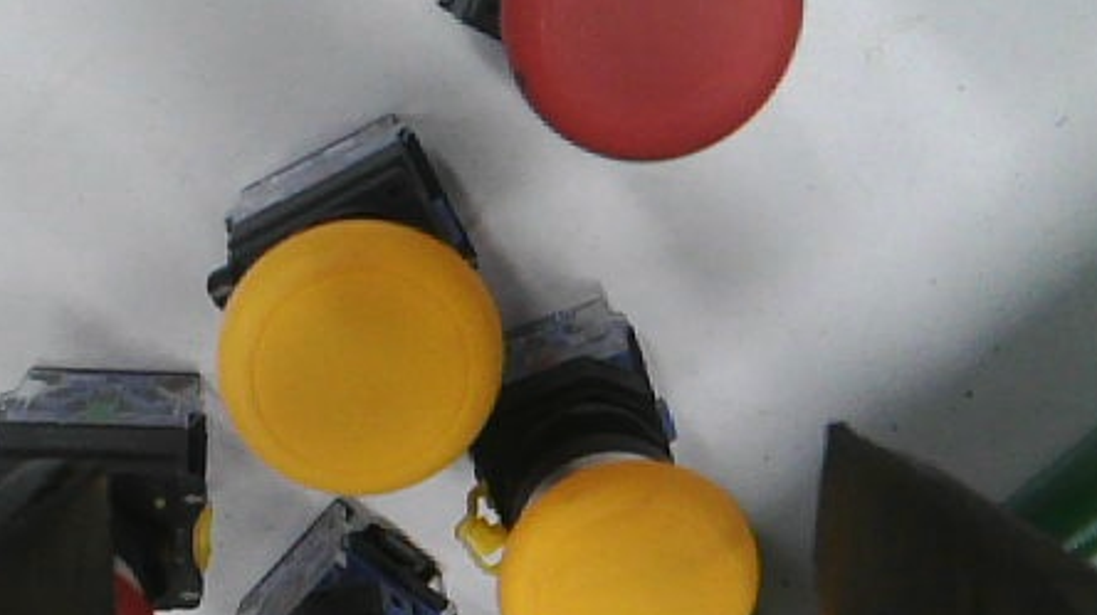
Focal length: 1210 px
Width of the yellow button near [359, 334] please. 3.7 cm.
How much distance separates the camera from the yellow button near [359, 334]? 15.9 cm.
